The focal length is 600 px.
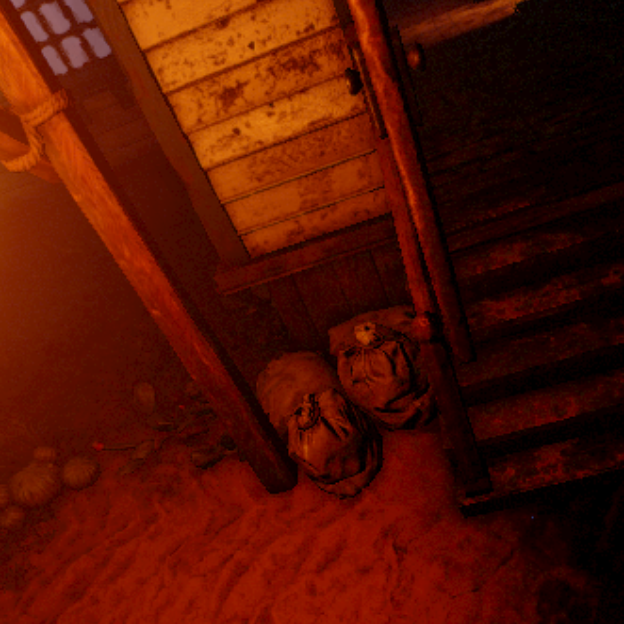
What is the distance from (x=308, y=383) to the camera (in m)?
3.92

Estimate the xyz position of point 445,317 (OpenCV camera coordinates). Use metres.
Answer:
(0.53, 0.03, 2.36)

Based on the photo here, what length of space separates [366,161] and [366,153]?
5 cm

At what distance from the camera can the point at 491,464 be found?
2.98m

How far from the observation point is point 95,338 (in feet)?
21.7

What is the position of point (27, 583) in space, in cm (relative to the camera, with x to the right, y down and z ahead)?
(-182, 176, 384)

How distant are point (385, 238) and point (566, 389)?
149cm

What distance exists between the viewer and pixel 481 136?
4447 mm

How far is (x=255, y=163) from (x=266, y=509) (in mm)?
2055

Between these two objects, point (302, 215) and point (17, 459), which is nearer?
point (302, 215)

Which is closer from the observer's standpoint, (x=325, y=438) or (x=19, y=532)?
(x=325, y=438)

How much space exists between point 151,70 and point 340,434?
2178 millimetres

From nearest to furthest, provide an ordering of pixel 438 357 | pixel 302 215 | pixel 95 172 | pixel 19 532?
pixel 438 357 → pixel 95 172 → pixel 302 215 → pixel 19 532

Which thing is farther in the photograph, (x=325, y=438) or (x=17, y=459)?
(x=17, y=459)

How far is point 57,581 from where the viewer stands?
3691mm

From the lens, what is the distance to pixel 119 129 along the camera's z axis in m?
7.90

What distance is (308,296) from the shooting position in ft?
14.3

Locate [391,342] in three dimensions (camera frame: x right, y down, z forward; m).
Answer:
(0.46, 0.19, 3.42)

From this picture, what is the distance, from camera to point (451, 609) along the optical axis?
8.26 ft

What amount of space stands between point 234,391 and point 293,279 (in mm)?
1297

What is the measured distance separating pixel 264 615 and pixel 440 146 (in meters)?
3.42

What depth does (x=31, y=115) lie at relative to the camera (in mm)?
2570

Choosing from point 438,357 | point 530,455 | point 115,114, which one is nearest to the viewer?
point 438,357
